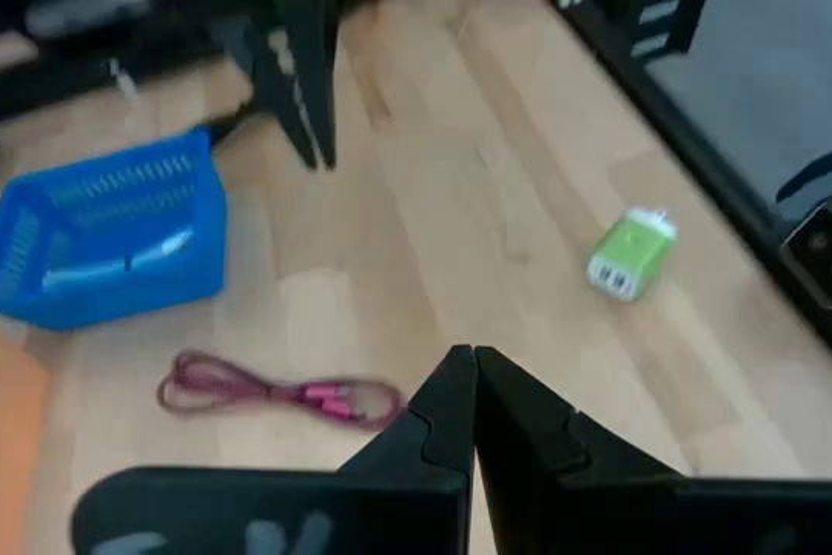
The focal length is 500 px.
Query: Could a parallel gripper set to 2 centimeters close around the green block?
Result: no
Query: How far does the green block extend at its longest? Answer in a sentence.
Result: Lengthwise, the green block comes in at around 5.5 centimeters.
Query: For the log: distance between the blue bin located at (100, 232) and the green block located at (627, 253)? Answer in a sentence.
Result: Measured point to point, the blue bin and the green block are 38.3 centimeters apart.
